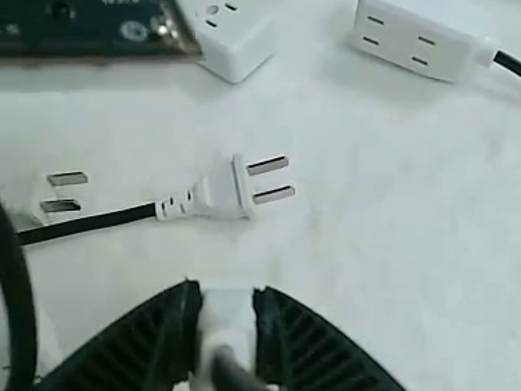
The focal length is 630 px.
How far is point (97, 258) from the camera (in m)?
0.231
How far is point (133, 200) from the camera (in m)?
0.240
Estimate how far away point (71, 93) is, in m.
0.270
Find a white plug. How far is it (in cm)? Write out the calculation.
Location: (408, 28)
Endpoints: (357, 3), (490, 62)
Size in pixels = √((490 − 357)² + (62 − 3)²) = 145 px
Actual size ≈ 5.4 cm
Distance = focal length × actual size ÷ size in pixels = 630 × 5.4 ÷ 145 = 23.5 cm
